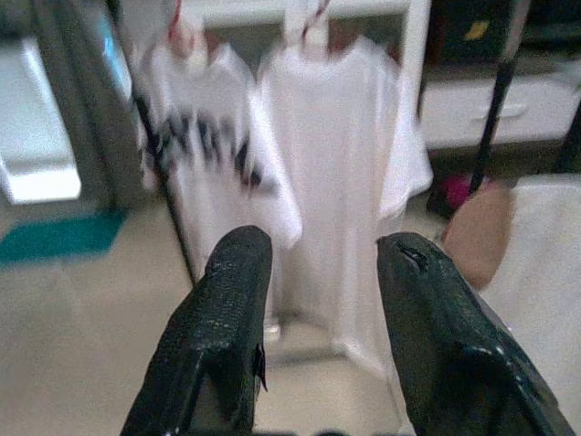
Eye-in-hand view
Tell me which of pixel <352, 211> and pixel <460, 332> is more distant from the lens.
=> Pixel <352, 211>.
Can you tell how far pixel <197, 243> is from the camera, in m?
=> 0.857 m.
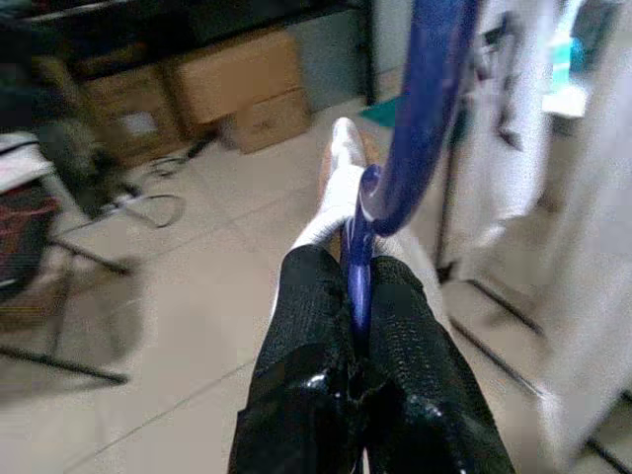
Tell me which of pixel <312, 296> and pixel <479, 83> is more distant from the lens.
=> Pixel <479, 83>.
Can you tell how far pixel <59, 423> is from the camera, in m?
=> 0.915 m.
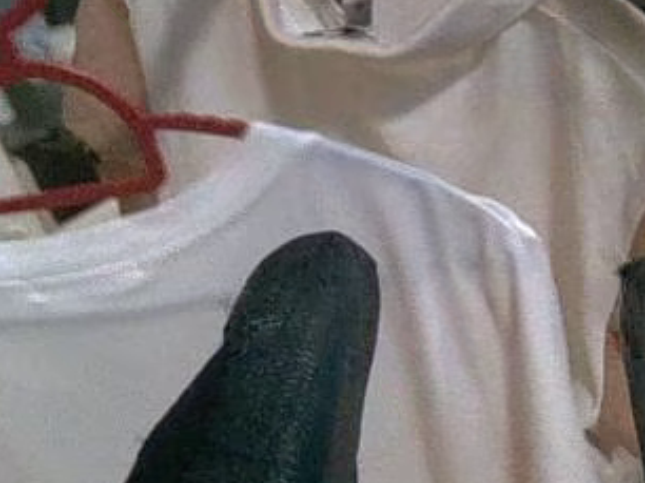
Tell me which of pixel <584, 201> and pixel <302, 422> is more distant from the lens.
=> Pixel <584, 201>.
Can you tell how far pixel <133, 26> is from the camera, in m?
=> 0.455 m.
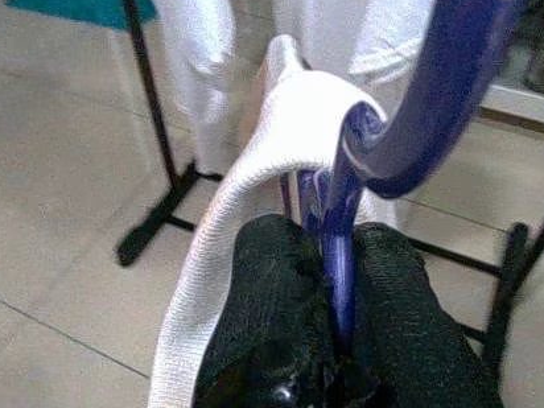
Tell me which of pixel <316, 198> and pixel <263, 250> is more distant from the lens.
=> Pixel <316, 198>.
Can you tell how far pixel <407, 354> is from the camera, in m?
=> 0.061 m.
